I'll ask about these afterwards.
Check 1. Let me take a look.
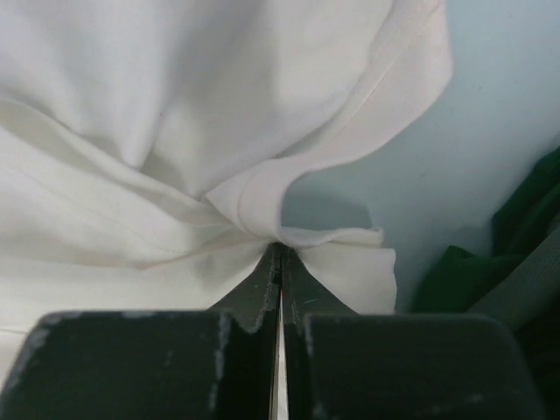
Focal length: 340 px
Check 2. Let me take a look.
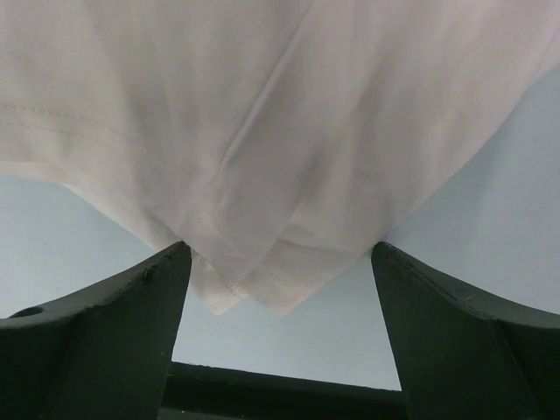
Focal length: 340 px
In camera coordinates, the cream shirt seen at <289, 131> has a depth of 0.12 metres.
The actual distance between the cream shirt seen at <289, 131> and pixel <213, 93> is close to 0.03 metres.
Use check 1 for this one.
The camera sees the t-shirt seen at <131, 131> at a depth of 0.13 metres.
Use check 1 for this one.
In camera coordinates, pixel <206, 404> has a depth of 0.03 metres.
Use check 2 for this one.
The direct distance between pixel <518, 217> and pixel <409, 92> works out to 0.07 metres.
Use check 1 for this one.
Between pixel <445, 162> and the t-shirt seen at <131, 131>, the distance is 0.13 metres.
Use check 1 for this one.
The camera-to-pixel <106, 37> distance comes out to 0.11 metres.
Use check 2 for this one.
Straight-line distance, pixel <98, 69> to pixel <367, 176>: 0.11 metres.
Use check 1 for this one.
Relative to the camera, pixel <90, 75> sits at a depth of 0.12 metres.
